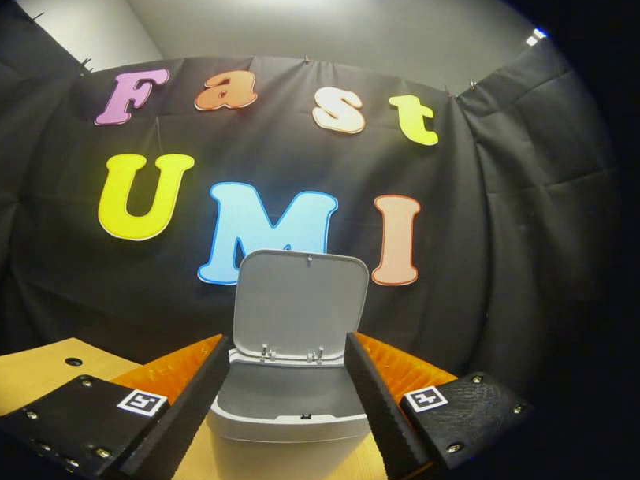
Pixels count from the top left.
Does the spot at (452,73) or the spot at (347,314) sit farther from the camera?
The spot at (452,73) is the farther one.

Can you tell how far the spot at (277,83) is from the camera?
Its depth is about 69.8 cm.

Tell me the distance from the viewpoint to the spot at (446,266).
About 73.5 cm from the camera.

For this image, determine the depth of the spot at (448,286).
Its depth is about 72.9 cm.

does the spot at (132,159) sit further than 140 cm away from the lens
No

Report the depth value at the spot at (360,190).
Close to 70.2 cm.

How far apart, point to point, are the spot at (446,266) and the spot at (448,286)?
About 7.6 cm apart.

